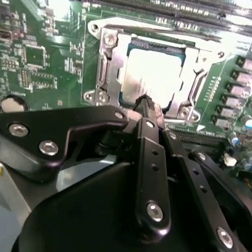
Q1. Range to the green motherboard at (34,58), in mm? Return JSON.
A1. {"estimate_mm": 167}

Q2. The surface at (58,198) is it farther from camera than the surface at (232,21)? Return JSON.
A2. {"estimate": false}

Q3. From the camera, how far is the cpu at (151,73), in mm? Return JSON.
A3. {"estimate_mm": 157}

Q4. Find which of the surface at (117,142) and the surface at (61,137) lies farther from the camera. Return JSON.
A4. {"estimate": "surface at (117,142)"}

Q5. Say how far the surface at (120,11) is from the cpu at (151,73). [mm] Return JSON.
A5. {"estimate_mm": 48}

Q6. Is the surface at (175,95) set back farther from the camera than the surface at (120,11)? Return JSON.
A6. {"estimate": true}

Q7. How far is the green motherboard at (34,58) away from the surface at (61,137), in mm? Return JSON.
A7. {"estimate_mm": 114}

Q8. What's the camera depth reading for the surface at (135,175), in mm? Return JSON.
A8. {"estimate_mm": 81}

